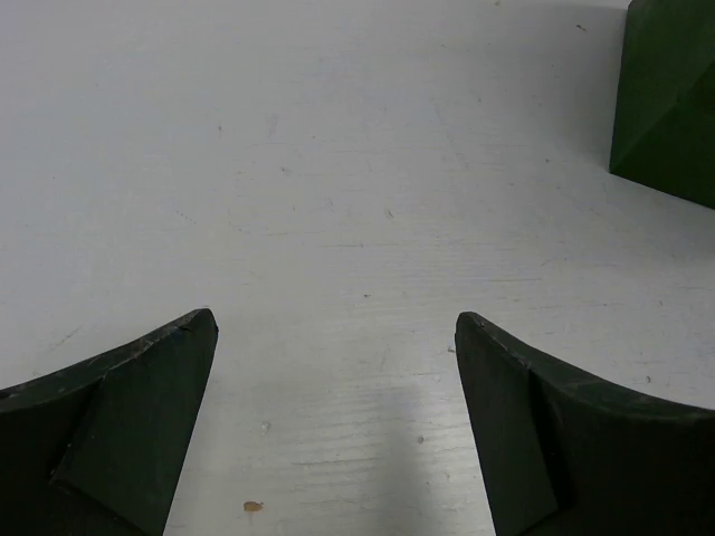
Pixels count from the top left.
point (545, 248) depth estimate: 0.238 meters
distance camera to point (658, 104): 0.241 meters
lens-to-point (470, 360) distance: 0.131 meters
